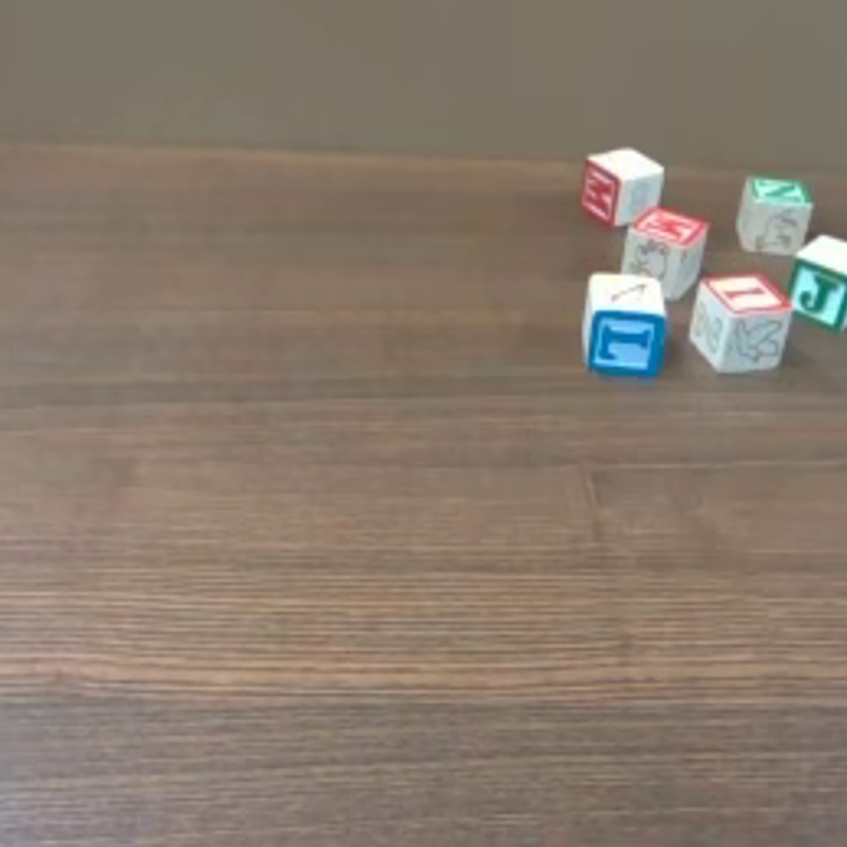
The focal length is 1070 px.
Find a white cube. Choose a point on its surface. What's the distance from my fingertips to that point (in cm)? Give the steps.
Where the fingertips would meet: at (446, 650), depth ≈ 9.5 cm
White cube: at (740, 305), depth ≈ 44.1 cm
Ahead = object depth − fingertip depth = 44.1 − 9.5 = 34.6 cm
Right of the fingertips ≈ 11.9 cm
Down from the fingertips ≈ -2.1 cm
Distance = √(ahead² + right² + down²) = √(34.6² + 11.9² + (-2.1)²) = 36.6 cm
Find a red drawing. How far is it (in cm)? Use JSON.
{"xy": [603, 188], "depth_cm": 56.3}
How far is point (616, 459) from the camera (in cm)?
39.6
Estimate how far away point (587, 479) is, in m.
0.39
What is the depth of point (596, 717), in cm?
29.6
